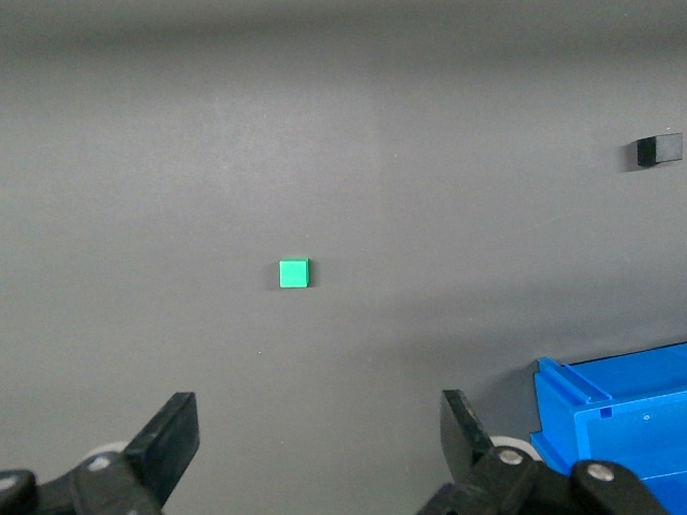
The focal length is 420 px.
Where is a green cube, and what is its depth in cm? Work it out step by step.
Pixel: (294, 274)
Endpoints: (279, 273), (309, 273)
Apparent span = 309 - 279 = 30 px
Actual span ≈ 4.1 cm
Depth = focal length × actual span / apparent span = 420 × 4.1 / 30 = 57.4 cm
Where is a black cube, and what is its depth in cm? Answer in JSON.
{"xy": [658, 148], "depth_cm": 55.6}
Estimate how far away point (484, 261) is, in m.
0.59
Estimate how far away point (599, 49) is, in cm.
55.6
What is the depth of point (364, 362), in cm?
60.7
